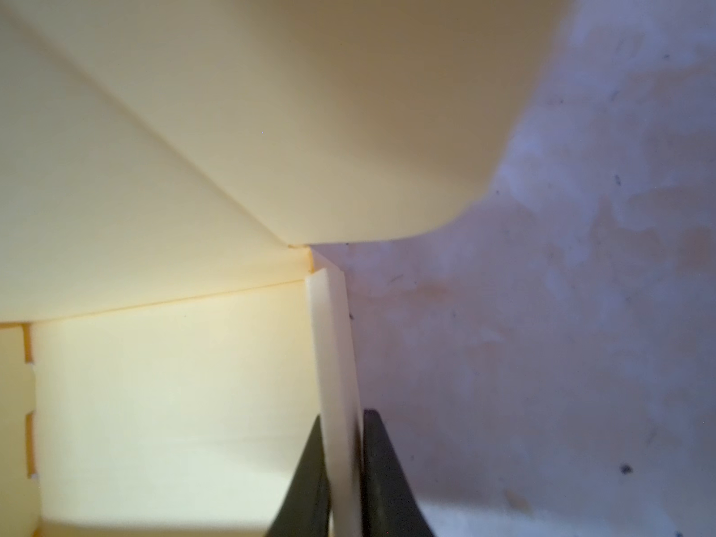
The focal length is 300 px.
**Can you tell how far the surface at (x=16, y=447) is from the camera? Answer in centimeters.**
12.3 cm

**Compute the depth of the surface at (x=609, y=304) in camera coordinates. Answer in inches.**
4.0 in

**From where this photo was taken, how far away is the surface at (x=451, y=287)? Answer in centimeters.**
10.8 cm

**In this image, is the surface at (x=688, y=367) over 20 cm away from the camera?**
No

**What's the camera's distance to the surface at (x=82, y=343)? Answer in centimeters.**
12.7 cm

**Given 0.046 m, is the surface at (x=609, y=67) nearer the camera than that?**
No

